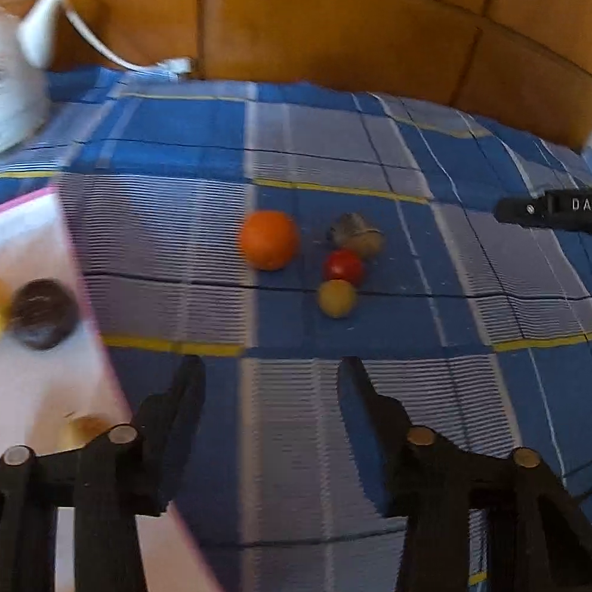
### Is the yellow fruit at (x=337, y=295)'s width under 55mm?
Yes

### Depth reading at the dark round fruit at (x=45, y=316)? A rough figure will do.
176mm

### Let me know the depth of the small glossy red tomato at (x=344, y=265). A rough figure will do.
238mm

